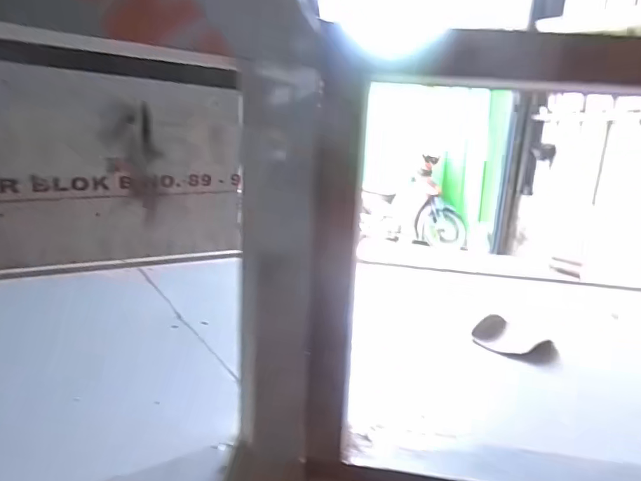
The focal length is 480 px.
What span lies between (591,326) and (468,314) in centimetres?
16.6

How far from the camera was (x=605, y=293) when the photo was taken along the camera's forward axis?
30.15 inches

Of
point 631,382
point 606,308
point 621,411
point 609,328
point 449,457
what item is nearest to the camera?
point 449,457

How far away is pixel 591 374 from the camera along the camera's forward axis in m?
0.483

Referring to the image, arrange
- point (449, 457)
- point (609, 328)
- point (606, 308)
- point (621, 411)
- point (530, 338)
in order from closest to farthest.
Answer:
point (449, 457) < point (621, 411) < point (530, 338) < point (609, 328) < point (606, 308)

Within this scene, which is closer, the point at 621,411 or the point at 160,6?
the point at 160,6

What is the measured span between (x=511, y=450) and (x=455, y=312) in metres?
0.302

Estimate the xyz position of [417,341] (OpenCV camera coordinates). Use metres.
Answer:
(0.114, 0.118, 0.545)

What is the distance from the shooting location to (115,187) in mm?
2437

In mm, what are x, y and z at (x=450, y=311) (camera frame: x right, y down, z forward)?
(183, 100, 654)

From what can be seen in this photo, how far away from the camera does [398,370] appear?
18.77 inches

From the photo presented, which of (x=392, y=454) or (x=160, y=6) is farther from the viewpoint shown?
(x=392, y=454)

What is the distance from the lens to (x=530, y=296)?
74.2cm

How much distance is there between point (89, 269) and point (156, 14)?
661 mm

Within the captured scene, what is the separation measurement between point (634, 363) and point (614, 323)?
0.163 meters

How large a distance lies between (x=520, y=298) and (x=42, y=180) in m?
2.120

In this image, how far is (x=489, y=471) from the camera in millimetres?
327

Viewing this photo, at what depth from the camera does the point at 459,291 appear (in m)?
0.755

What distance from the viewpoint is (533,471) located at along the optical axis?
32.4 cm

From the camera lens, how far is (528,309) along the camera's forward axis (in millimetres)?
672

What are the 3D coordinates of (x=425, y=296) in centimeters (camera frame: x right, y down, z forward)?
(16.0, 8.6, 71.0)

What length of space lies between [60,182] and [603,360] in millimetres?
2291

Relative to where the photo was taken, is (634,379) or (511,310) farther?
(511,310)
